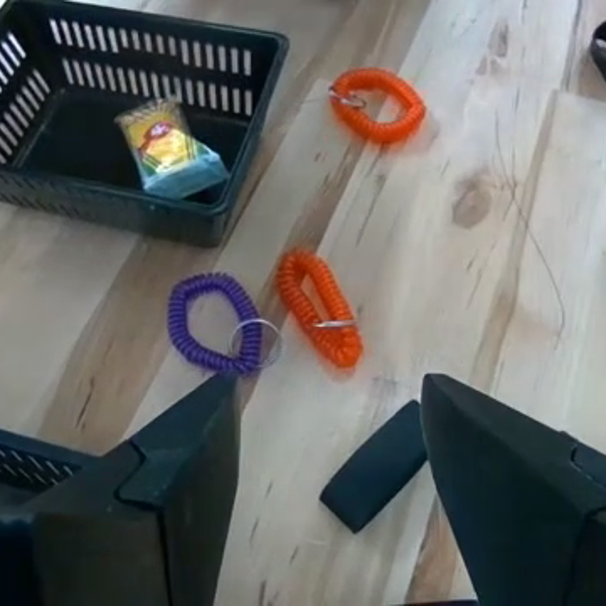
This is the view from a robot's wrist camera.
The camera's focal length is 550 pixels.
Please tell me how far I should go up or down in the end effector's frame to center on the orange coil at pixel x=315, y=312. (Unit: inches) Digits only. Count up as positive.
-1.3
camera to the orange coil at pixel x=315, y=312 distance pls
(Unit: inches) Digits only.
9.9
